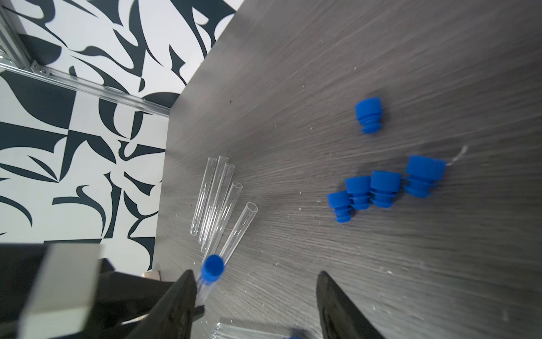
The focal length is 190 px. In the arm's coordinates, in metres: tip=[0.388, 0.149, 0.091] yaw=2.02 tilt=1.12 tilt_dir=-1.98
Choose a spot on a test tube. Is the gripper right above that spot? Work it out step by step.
Test tube: at (236, 187)
Going straight down, the gripper lands at: (348, 264)
Error right in the picture ≈ -0.156 m
Error up in the picture ≈ 0.077 m
Picture right, in the arm's axes = (cos(yaw), sin(yaw)) = (cos(2.02), sin(2.02)) = (-0.434, 0.901)
Picture up, in the arm's axes = (-sin(yaw), cos(yaw)) = (-0.901, -0.434)
Move = error right × picture right + error up × picture up = -0.156 × (-0.434, 0.901) + 0.077 × (-0.901, -0.434) = (-0.002, -0.174) m
New position = tip + move = (0.388, 0.149) + (-0.002, -0.174) = (0.386, -0.025) m
Length of the move = √((-0.002)² + (-0.174)²) = 0.174 m
Lined up (within 0.02 m)? 0.174 ≥ 0.02, so no
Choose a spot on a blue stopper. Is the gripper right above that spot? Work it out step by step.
Blue stopper: at (426, 168)
Going straight down, the gripper lands at: (348, 264)
Error right in the picture ≈ 0.057 m
Error up in the picture ≈ 0.052 m
Picture right, in the arm's axes = (cos(yaw), sin(yaw)) = (cos(2.02), sin(2.02)) = (-0.434, 0.901)
Picture up, in the arm's axes = (-sin(yaw), cos(yaw)) = (-0.901, -0.434)
Move = error right × picture right + error up × picture up = 0.057 × (-0.434, 0.901) + 0.052 × (-0.901, -0.434) = (-0.072, 0.029) m
New position = tip + move = (0.388, 0.149) + (-0.072, 0.029) = (0.316, 0.178) m
Length of the move = √((-0.072)² + 0.029²) = 0.078 m
Lined up (within 0.02 m)? 0.078 ≥ 0.02, so no
